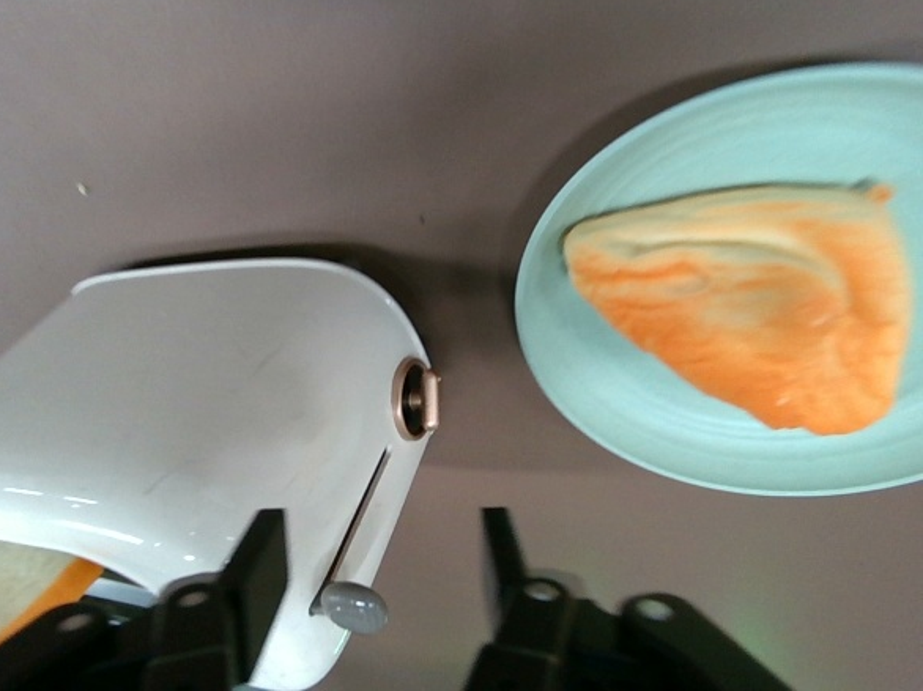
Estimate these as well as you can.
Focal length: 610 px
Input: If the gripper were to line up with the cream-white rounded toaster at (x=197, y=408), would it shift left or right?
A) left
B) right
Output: A
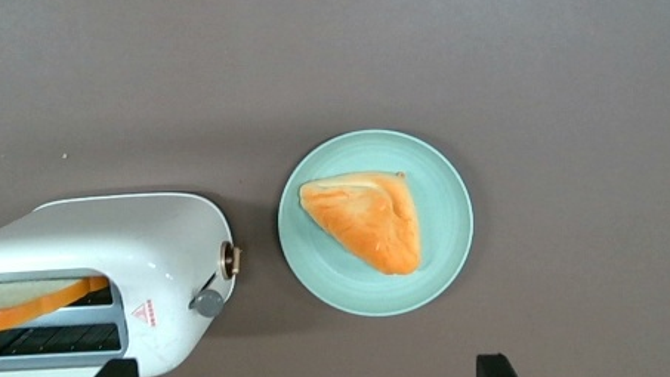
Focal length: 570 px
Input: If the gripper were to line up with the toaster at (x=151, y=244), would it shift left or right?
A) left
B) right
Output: A
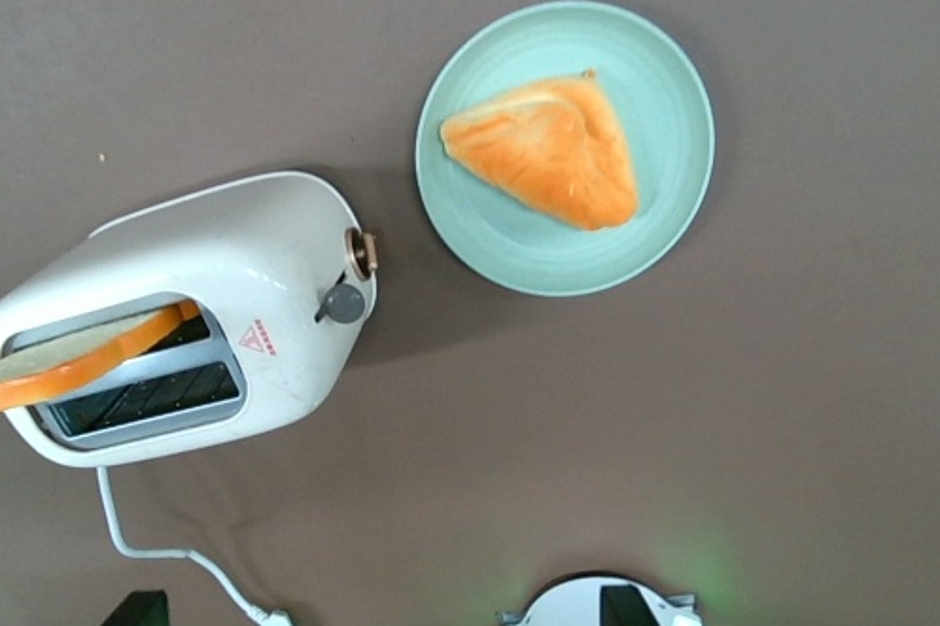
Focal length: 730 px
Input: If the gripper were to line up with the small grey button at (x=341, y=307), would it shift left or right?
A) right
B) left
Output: B
